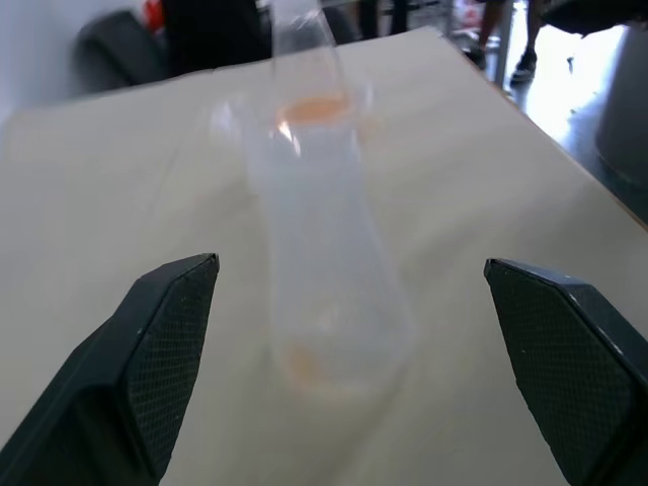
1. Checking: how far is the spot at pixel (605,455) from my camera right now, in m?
0.062 metres
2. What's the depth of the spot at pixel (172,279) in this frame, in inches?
2.9 inches
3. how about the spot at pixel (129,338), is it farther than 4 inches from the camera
No
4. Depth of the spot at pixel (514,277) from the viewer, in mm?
88 millimetres
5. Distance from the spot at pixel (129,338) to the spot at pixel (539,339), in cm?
7.4 centimetres
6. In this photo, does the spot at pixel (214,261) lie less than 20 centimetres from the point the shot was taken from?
Yes
